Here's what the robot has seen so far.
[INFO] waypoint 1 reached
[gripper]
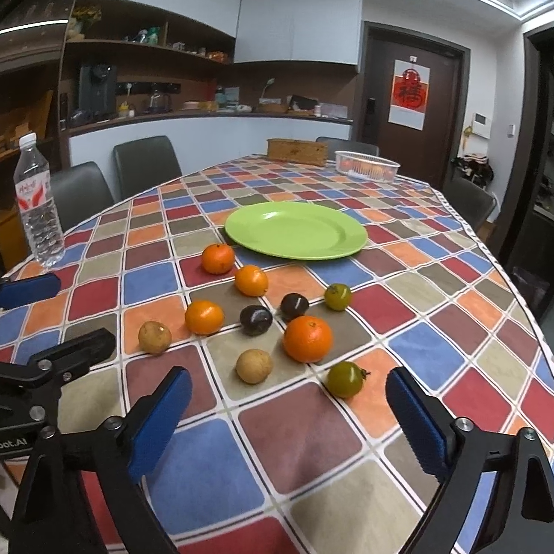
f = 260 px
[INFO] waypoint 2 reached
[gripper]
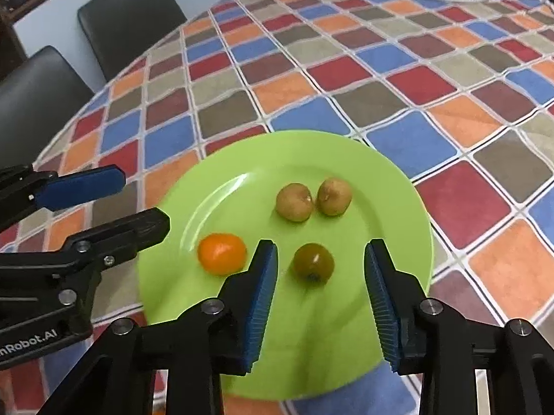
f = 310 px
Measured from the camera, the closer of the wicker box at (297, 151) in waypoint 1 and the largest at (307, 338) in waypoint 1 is the largest.
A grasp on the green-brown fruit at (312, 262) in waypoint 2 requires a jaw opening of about 2.7 centimetres.
